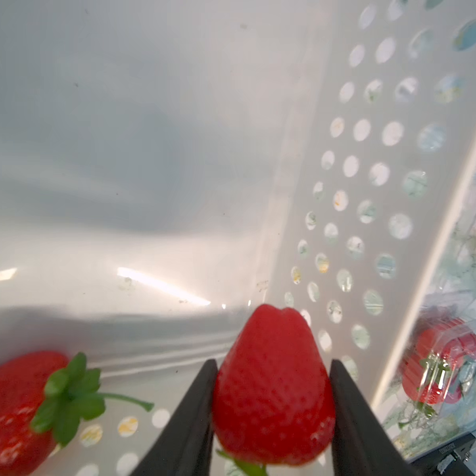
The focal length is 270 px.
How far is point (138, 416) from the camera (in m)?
0.135
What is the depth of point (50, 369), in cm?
10.9
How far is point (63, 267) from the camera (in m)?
0.114
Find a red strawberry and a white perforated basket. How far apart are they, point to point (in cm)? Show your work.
Red strawberry: pixel (273, 390), depth ≈ 7.5 cm
White perforated basket: pixel (141, 167), depth ≈ 11.6 cm
Gap in the image plane ≈ 8.8 cm
Depth gap = 11.6 − 7.5 = 4.1 cm
Total distance = √(gap in the image plane² + depth gap²) = √(8.8² + 4.1²) = 9.7 cm
